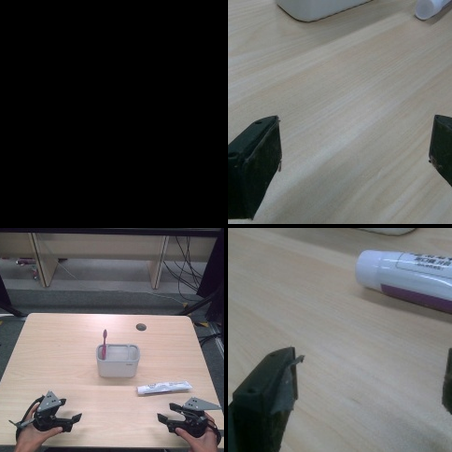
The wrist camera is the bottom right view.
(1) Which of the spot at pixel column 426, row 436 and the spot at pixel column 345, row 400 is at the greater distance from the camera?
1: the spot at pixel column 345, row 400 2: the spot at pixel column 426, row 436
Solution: 1
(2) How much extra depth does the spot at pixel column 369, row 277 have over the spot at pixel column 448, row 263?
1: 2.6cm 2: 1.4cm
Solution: 1
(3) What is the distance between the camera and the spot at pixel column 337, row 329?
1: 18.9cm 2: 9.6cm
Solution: 1
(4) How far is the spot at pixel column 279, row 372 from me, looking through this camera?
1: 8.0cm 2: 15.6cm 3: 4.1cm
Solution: 1
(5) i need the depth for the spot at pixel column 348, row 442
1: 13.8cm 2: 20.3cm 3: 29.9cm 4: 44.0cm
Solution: 1
